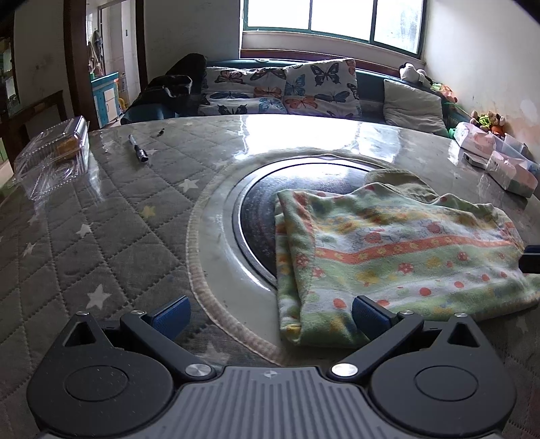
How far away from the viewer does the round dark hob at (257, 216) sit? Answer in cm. Looks like 24.4 centimeters.
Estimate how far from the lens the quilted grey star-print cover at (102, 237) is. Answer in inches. Depth: 8.2 inches.
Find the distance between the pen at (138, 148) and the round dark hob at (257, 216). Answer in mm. roughly 246 millimeters
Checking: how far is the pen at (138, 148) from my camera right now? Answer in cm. I'd estimate 33.5 centimeters.
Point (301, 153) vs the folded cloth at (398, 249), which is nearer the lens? The folded cloth at (398, 249) is closer to the camera.
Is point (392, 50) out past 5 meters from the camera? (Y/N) N.
